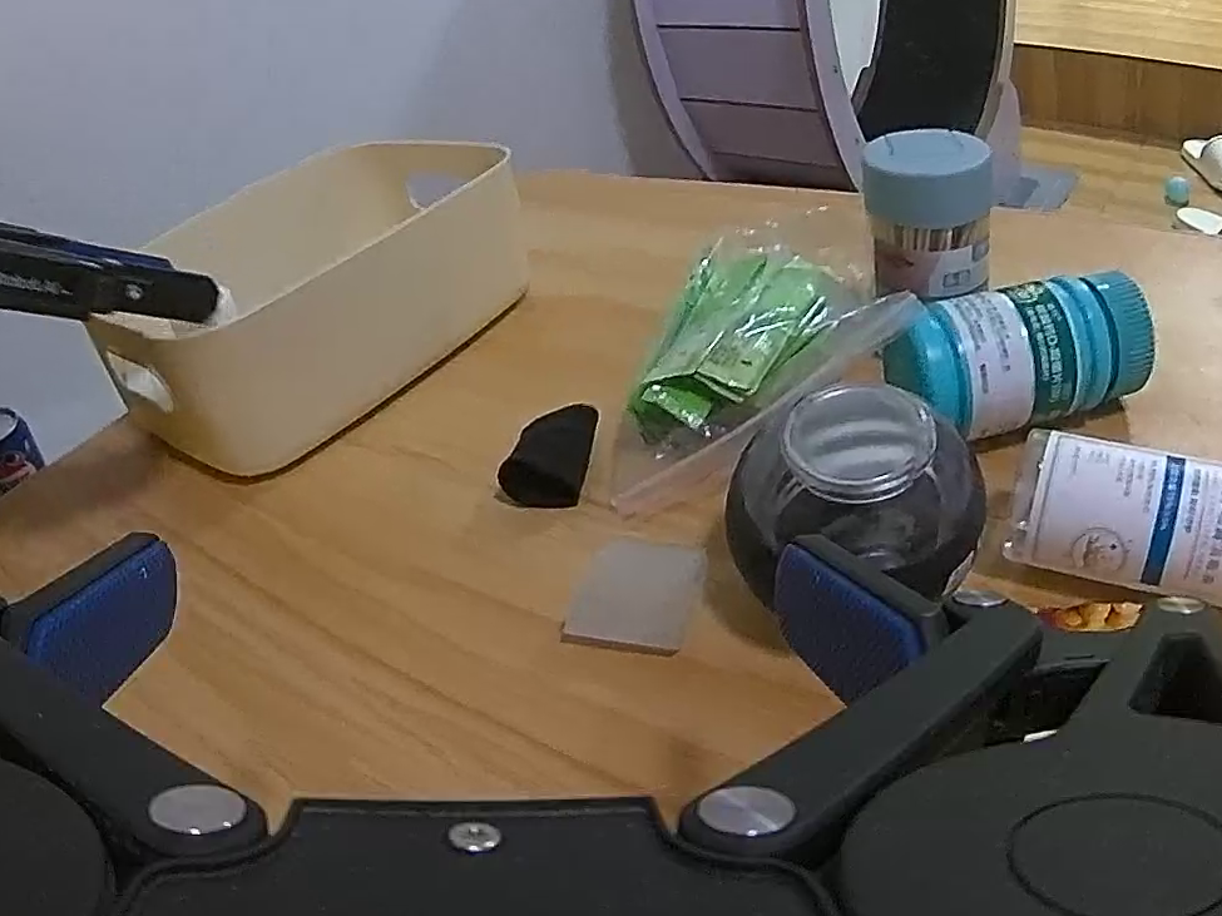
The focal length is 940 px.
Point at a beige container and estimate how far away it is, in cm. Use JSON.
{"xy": [355, 270], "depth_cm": 36.2}
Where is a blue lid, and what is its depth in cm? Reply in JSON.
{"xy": [919, 178], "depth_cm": 29.2}
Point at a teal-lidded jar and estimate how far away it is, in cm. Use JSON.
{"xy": [1029, 353], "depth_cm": 25.6}
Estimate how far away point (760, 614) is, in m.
0.246
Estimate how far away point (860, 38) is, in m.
1.625
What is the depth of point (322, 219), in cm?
50.8
